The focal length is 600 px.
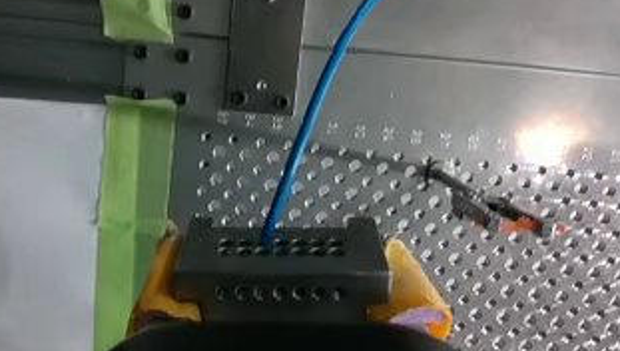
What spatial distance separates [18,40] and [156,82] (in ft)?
0.344

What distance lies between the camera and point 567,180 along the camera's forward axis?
0.442 meters

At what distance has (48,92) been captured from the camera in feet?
1.399

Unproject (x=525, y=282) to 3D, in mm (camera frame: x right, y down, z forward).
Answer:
(158, 78, 453)

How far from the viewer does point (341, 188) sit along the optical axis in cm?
43.7

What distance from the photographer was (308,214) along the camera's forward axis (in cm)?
43.9

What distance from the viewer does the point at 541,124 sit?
0.435 meters

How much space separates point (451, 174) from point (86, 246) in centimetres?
27.3

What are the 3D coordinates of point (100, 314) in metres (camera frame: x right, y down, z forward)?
(-0.159, 0.105, 0.446)

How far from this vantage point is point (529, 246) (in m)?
0.448

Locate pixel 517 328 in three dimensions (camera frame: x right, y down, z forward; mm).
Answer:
(153, 113, 458)

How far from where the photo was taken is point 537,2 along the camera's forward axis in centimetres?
42.2

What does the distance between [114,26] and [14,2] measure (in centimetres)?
7.6

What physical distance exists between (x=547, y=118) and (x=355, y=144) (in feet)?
0.441

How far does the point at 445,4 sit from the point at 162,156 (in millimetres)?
225

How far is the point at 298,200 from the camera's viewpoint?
17.23 inches

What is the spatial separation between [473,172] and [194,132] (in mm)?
203

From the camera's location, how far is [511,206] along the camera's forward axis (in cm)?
31.7
